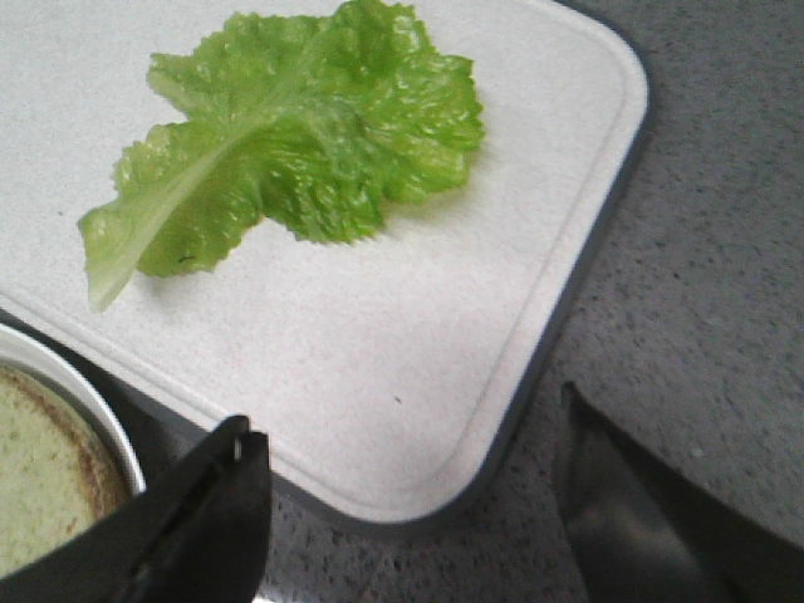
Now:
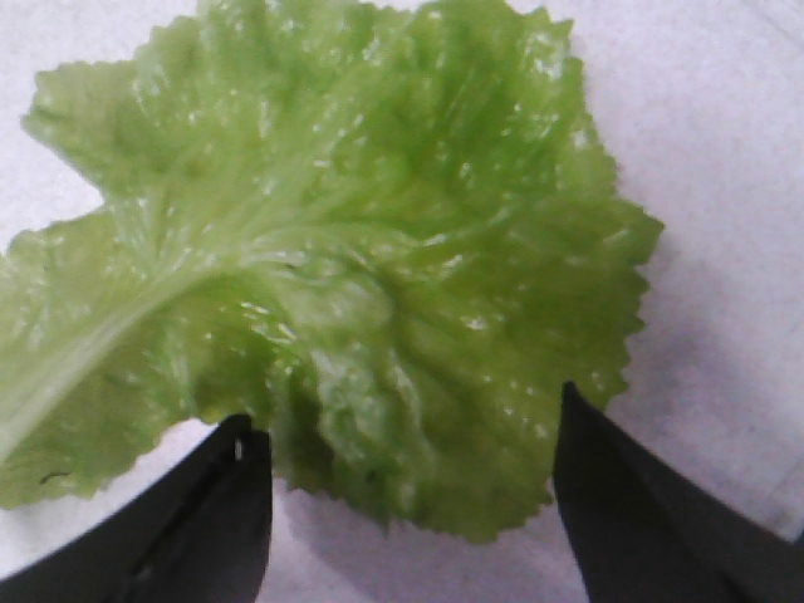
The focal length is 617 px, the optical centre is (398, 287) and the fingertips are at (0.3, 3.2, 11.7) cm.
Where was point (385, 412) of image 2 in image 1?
[361, 153]
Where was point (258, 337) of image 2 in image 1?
[287, 170]
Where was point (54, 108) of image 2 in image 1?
[160, 70]
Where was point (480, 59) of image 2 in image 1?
[374, 25]
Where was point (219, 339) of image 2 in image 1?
[267, 172]
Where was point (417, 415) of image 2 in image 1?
[378, 157]
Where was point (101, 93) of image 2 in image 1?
[180, 67]
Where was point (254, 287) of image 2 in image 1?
[282, 128]
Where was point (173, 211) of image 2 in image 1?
[232, 109]
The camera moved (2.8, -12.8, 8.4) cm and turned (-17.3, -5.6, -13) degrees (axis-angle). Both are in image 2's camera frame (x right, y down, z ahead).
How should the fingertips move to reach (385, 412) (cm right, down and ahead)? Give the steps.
Match in image 1: (361, 153)
Lens distortion: small
With the camera's turn undone = (361, 153) rotated by (17.3, 5.6, 13) degrees = (478, -60)
Parallax in y = -60 - 412 = -472 px
Pixels from centre = -60 - 287 = -347 px
Depth = (focal length * move down - pixels from centre * move ahead) / parallax = (617 * (-12.8) - (-347) * 8.4) / (-472) = (-7897.6 - (-2914.8)) / (-472) = -4982.8 / (-472) = 10.6 cm
Right of the camera = (x - centre x) * depth / focal length = (385 - 398) * 10.6 / 617 = -0.2 cm
Down from the camera = (y - centre y) * depth / focal length = (412 - 287) * 10.6 / 617 = 2.1 cm
Offset = (right, down, depth) - fingertips = (-0.2, 2.1, 10.6) - (0.3, 3.2, 11.7) = (-0.5, -1.1, -1.1) cm
Would closing now pinch that exact spot? maybe
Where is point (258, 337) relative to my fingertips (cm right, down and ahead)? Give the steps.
Match in image 1: (287, 170)
Lens distortion: small
With the camera's turn undone = (287, 170) rotated by (17.3, 5.6, 13) degrees = (394, -56)
Parallax in y = -56 - 337 = -393 px
Pixels from centre = -56 - 287 = -343 px
Depth = (focal length * move down - pixels from centre * move ahead) / parallax = (617 * (-12.8) - (-343) * 8.4) / (-393) = (-7897.6 - (-2881.2)) / (-393) = -5016.4 / (-393) = 12.8 cm
Right of the camera = (x - centre x) * depth / focal length = (258 - 398) * 12.8 / 617 = -2.9 cm
Down from the camera = (y - centre y) * depth / focal length = (337 - 287) * 12.8 / 617 = 1.0 cm
Offset = (right, down, depth) - fingertips = (-2.9, 1.0, 12.8) - (0.3, 3.2, 11.7) = (-3.2, -2.2, 1.1) cm
Would closing now pinch that exact spot? no
